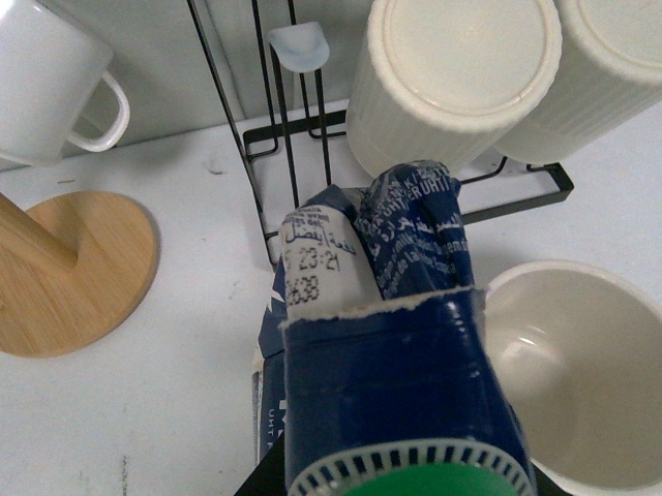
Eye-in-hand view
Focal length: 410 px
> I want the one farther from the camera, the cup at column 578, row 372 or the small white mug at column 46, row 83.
the cup
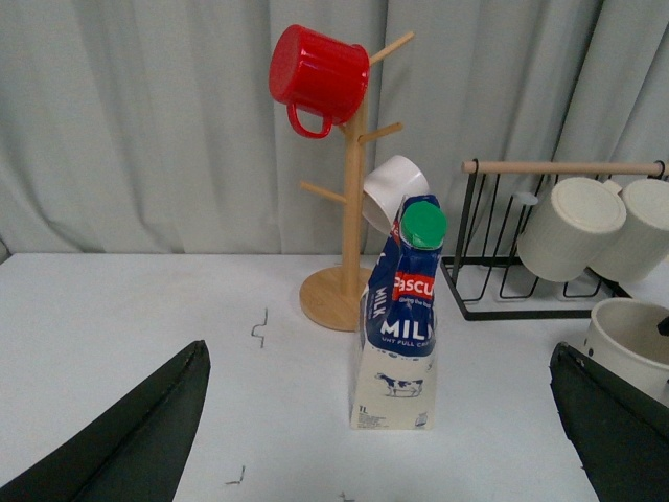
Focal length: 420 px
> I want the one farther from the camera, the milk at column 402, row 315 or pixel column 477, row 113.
pixel column 477, row 113
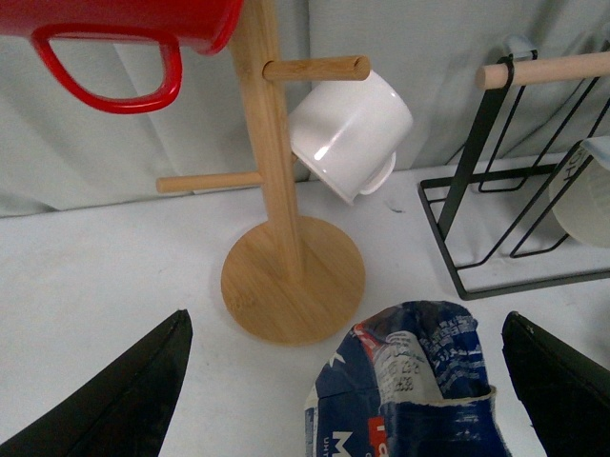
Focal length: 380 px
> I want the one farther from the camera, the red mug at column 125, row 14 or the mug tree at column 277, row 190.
the mug tree
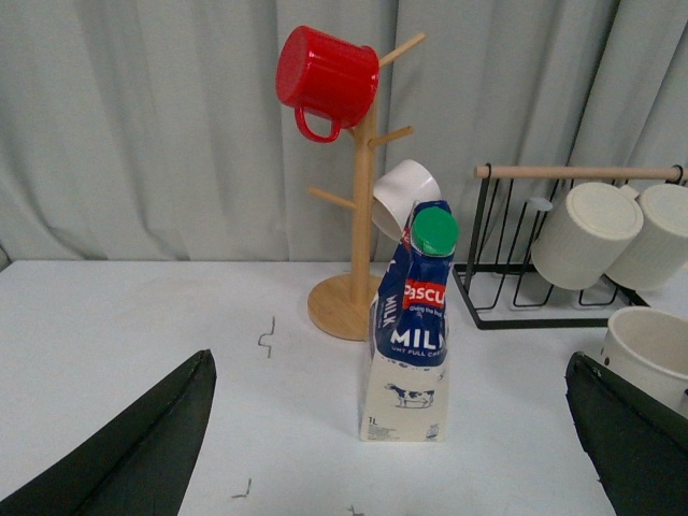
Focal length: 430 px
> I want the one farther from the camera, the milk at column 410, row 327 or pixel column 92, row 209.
pixel column 92, row 209
